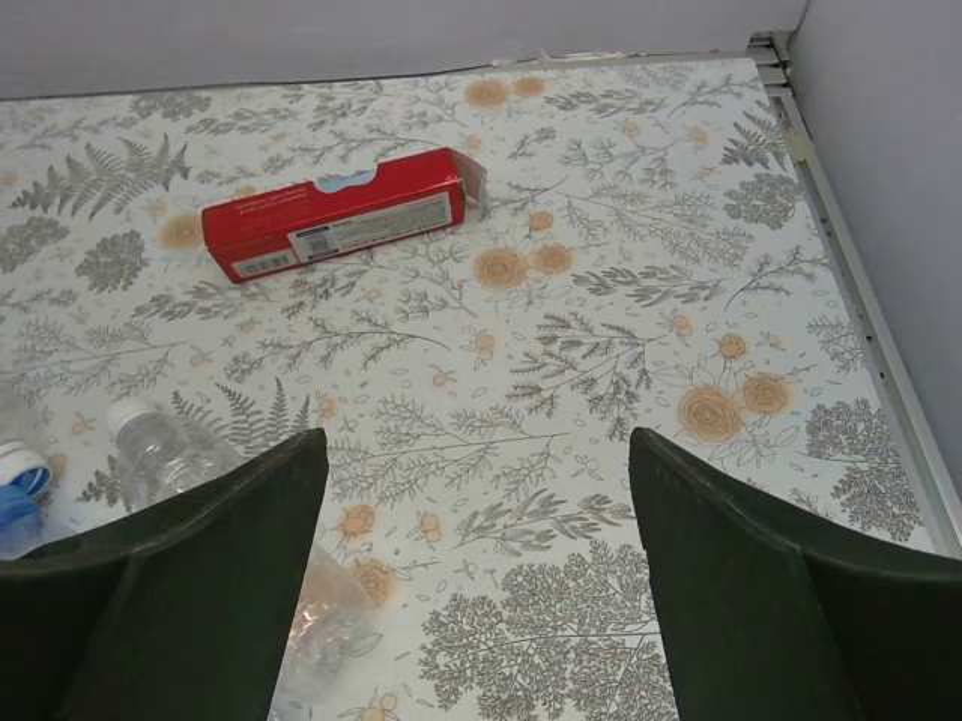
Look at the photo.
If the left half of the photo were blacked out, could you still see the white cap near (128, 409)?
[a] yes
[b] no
b
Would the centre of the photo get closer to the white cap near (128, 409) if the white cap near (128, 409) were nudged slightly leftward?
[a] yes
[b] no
b
